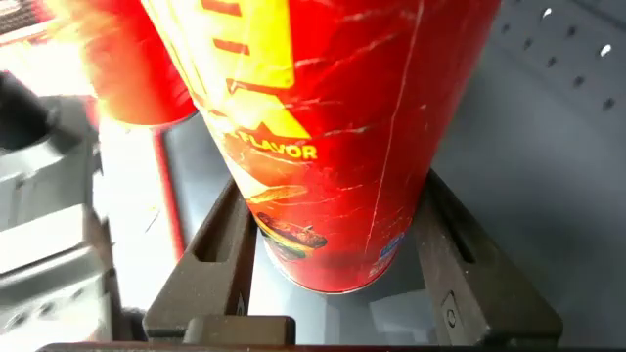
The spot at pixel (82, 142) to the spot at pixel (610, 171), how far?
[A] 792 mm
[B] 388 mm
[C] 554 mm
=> C
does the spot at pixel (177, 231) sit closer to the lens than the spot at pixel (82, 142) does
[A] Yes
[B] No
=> A
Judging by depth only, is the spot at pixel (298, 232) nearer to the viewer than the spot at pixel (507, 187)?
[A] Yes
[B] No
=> A
